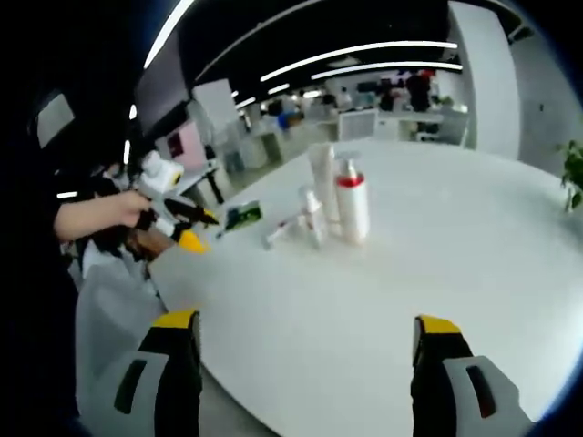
Please verify whether the lens is less than 75cm from the point at (397, 171). Answer yes or no. Answer: Yes
I'd like the distance from the camera to the point at (215, 82). In centimetres, please. Tell me briefly. Answer: The point at (215, 82) has a depth from the camera of 350.4cm.
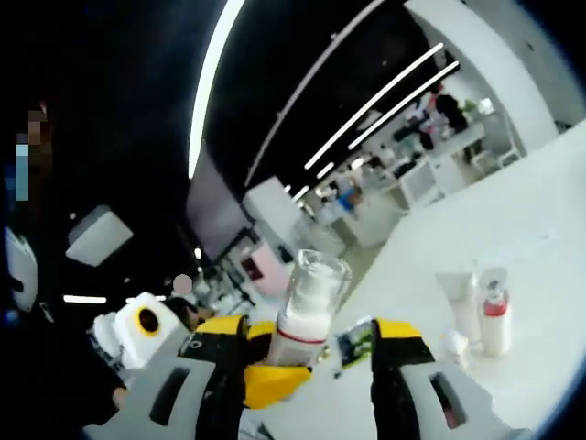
Please verify whether the lens is less than 40cm from the point at (209, 158). Answer yes or no. Answer: No
I'd like the distance from the camera to the point at (401, 182). In centimetres, please. Tell me briefly. Answer: The point at (401, 182) has a depth from the camera of 148.9cm.
